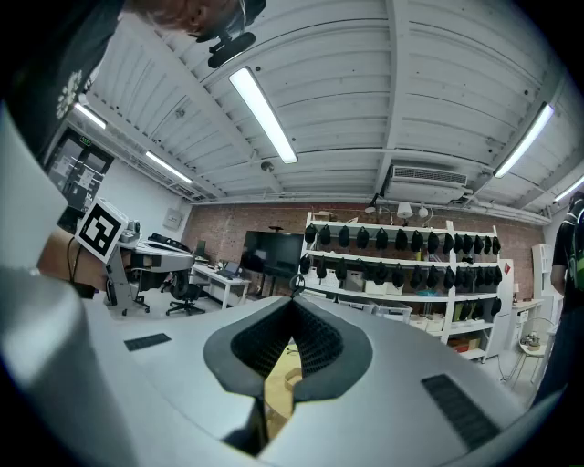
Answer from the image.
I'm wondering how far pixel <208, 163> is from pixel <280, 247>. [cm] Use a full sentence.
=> Measured in 3D, the distance from pixel <280, 247> to pixel <208, 163> is 242.6 centimetres.
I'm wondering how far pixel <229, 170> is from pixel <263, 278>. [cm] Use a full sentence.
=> Measured in 3D, the distance from pixel <263, 278> to pixel <229, 170> is 237.4 centimetres.
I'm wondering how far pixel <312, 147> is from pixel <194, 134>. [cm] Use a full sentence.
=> Measured in 3D, the distance from pixel <194, 134> to pixel <312, 147> is 200.7 centimetres.
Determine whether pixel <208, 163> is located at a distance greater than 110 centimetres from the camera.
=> Yes
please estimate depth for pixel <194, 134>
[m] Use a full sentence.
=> In this image, the depth of pixel <194, 134> is roughly 1.793 metres.
